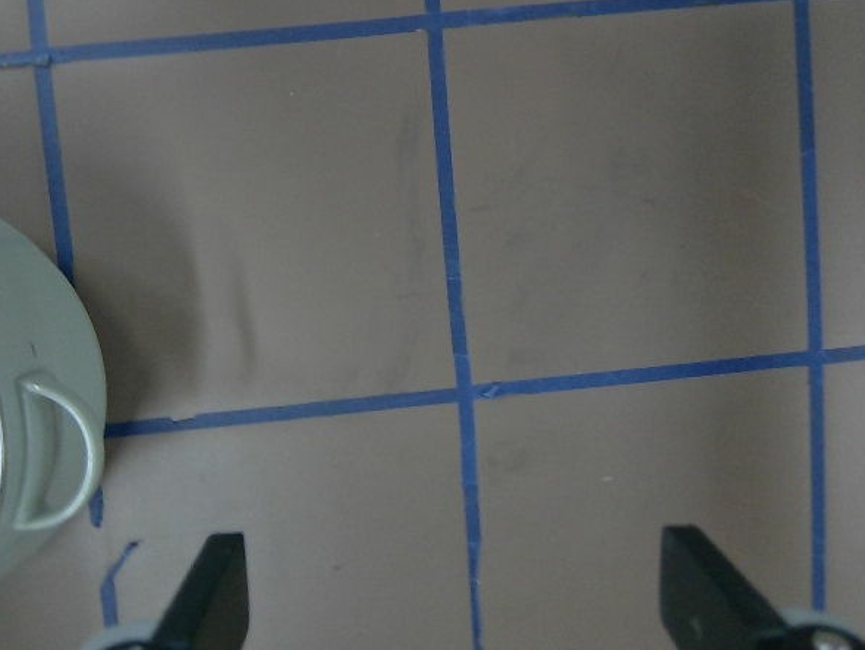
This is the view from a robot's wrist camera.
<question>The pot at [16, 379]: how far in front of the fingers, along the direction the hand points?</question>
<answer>6.0 inches</answer>
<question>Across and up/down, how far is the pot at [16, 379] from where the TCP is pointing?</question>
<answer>7.4 inches left / 0.3 inches up</answer>
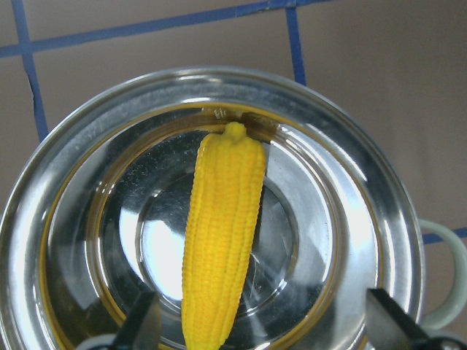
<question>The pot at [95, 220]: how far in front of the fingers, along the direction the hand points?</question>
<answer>3.8 inches</answer>
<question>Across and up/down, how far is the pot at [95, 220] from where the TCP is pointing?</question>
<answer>4.6 inches left / 0.6 inches up</answer>
